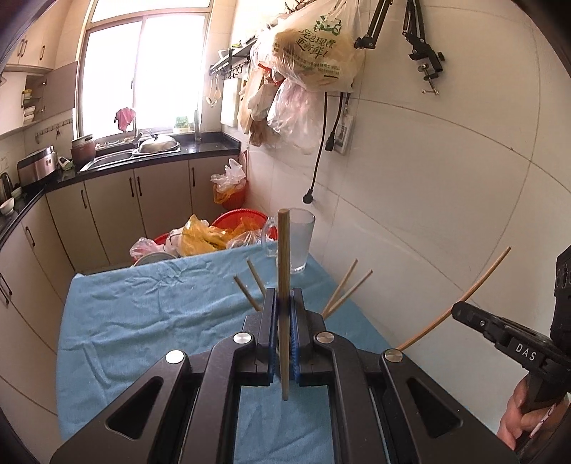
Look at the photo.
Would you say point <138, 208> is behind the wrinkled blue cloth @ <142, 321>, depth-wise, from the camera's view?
Yep

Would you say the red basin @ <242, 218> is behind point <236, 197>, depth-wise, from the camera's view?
Nope

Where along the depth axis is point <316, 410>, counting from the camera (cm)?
It's 27.8 centimetres away.

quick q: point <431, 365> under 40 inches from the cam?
Yep

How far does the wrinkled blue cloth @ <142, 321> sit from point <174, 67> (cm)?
Roughly 190.4 centimetres.

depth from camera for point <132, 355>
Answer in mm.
It's 297 millimetres away.

